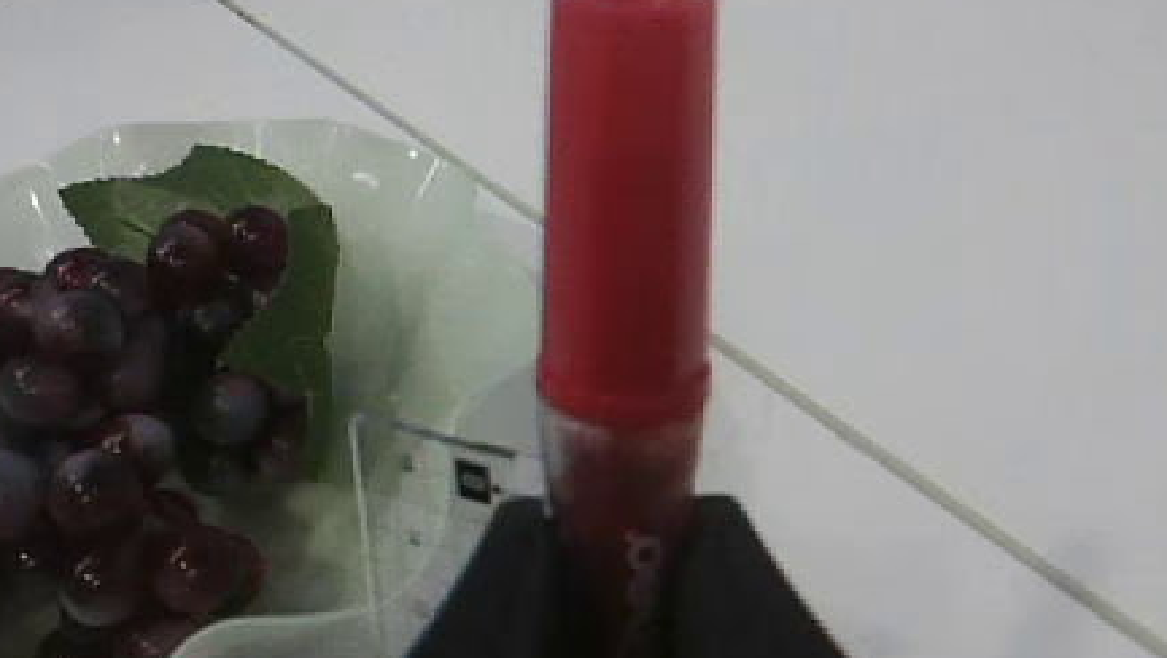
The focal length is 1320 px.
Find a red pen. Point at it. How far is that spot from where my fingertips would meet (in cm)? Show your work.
Where the fingertips would meet: pixel (610, 538), depth ≈ 12.1 cm
Red pen: pixel (632, 47), depth ≈ 9.6 cm
Forward = object depth - fingertip depth = 9.6 - 12.1 = -2.5 cm
Right of the fingertips ≈ 0.2 cm
Down from the fingertips ≈ -4.1 cm
Straight-line distance = √(forward² + right² + down²) = √((-2.5)² + 0.2² + (-4.1)²) = 4.8 cm
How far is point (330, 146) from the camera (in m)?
0.40
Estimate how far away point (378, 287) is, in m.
0.37
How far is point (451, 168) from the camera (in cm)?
37.7
